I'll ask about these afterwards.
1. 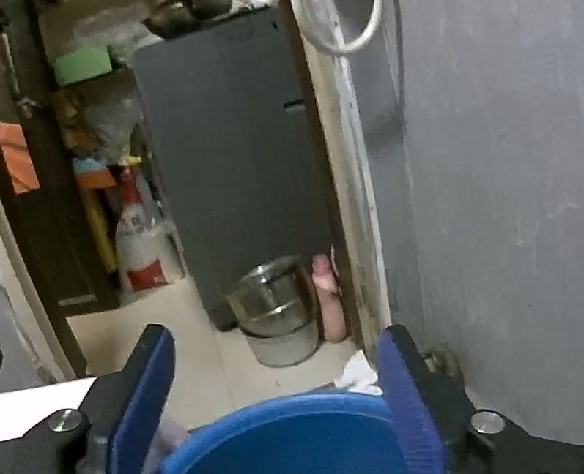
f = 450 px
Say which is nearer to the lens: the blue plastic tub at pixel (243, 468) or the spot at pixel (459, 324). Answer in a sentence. From the camera's viewpoint, the closer of the blue plastic tub at pixel (243, 468) and the spot at pixel (459, 324) is the blue plastic tub at pixel (243, 468).
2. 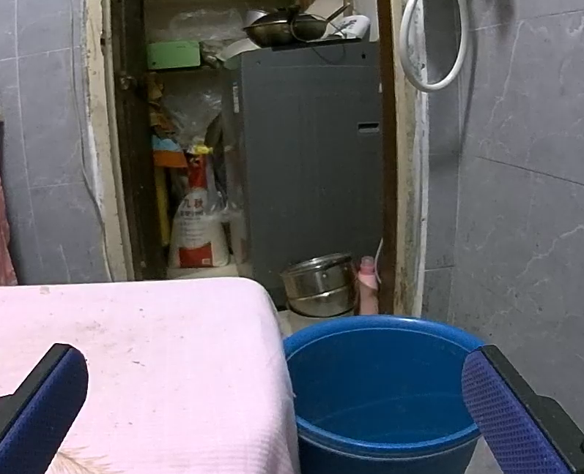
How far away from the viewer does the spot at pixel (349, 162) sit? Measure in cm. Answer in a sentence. Measured from the camera, the spot at pixel (349, 162) is 141.9 centimeters away.
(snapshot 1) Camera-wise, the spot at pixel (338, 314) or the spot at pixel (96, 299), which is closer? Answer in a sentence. Depth-wise, of the spot at pixel (338, 314) and the spot at pixel (96, 299), the nearer is the spot at pixel (338, 314).
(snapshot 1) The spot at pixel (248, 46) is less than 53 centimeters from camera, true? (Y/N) N
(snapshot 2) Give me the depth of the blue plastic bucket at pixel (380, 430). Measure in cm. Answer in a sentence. The camera is separated from the blue plastic bucket at pixel (380, 430) by 61.8 centimeters.
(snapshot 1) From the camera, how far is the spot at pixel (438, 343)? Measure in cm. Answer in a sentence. The spot at pixel (438, 343) is at a depth of 99.9 centimeters.
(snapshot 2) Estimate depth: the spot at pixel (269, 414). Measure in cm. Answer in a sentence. The spot at pixel (269, 414) lies at roughly 30.9 centimeters from the camera.
